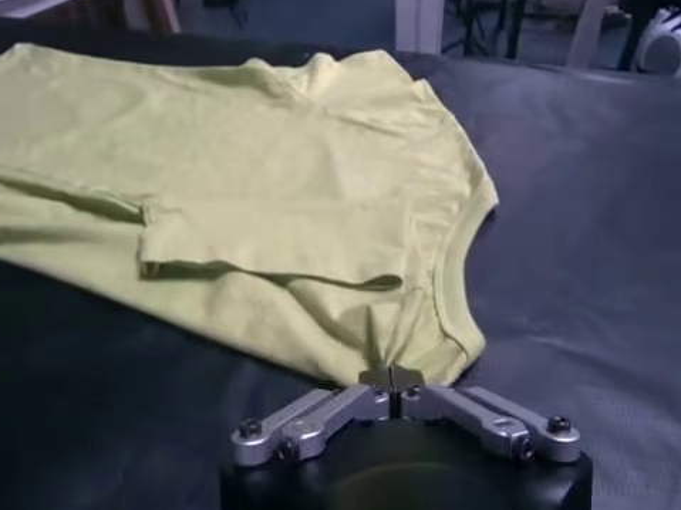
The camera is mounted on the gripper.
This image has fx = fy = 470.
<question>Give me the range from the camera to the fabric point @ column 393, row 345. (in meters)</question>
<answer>Approximately 0.257 meters.</answer>
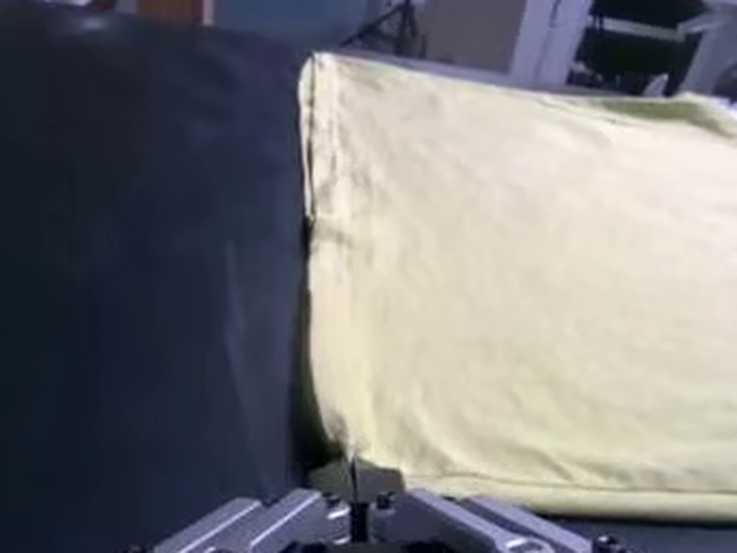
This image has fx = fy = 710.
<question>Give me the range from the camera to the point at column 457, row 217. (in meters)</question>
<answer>Approximately 0.416 meters.</answer>
